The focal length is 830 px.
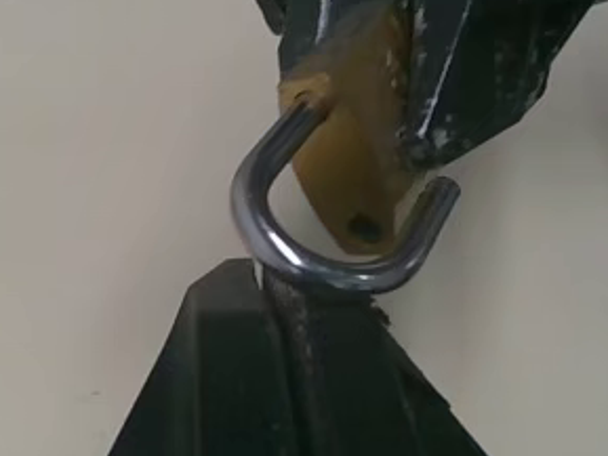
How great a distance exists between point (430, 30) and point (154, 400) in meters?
0.061

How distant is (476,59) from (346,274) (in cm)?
3.6

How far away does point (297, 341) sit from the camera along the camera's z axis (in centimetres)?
7.4

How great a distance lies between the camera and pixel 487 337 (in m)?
0.224

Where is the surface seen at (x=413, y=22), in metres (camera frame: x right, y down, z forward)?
(0.014, -0.027, 0.109)

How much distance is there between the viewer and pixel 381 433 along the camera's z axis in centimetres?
6.7

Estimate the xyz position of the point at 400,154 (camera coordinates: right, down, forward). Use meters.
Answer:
(0.011, -0.009, 0.101)

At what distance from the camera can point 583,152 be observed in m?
0.297

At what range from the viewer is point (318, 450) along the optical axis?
0.065 metres

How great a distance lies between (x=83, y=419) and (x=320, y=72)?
5.31 inches

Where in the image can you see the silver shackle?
(331,217)

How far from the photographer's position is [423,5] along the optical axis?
0.109 metres

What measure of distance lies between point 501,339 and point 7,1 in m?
0.325

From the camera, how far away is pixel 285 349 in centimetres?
7.3

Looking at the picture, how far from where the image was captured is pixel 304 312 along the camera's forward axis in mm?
79
